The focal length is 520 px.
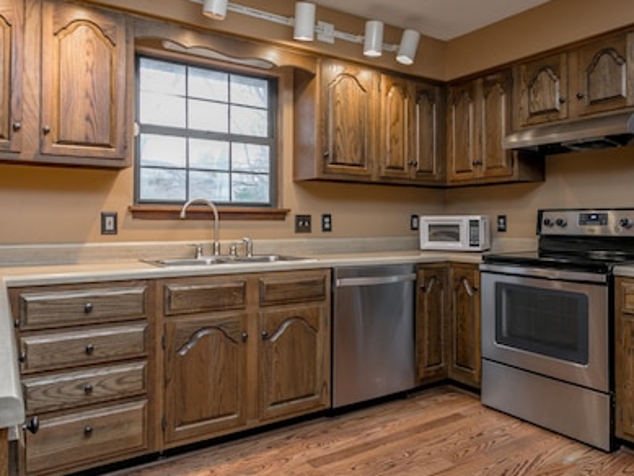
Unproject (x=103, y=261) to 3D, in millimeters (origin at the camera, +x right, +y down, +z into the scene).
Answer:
(-1085, 116, 2741)

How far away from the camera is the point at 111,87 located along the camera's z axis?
2505mm

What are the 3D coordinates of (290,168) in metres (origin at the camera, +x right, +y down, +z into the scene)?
(-0.16, -0.45, 3.34)

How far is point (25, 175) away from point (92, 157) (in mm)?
375

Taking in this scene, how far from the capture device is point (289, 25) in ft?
9.79

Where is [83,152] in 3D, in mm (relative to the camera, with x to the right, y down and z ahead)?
(-1069, -399, 2459)

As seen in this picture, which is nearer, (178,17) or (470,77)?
(178,17)

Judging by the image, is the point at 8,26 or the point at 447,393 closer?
the point at 8,26

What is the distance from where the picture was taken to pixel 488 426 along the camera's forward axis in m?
2.75

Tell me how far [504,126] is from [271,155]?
153 cm

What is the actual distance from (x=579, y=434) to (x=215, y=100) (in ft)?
8.87

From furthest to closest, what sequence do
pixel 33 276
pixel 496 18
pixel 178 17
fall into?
pixel 496 18 > pixel 178 17 > pixel 33 276

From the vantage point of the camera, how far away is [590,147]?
3.01 metres

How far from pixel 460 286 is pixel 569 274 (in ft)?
2.57

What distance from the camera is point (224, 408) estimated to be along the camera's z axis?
256cm

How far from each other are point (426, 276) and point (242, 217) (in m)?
1.18

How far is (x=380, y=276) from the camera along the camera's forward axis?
2.99 metres

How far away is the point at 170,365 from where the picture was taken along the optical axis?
243cm

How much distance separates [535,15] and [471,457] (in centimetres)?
255

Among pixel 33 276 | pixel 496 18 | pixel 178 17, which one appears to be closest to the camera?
pixel 33 276

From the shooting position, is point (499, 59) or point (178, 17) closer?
point (178, 17)

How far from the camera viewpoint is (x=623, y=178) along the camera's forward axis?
2.92 m

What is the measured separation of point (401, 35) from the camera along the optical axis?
11.5ft
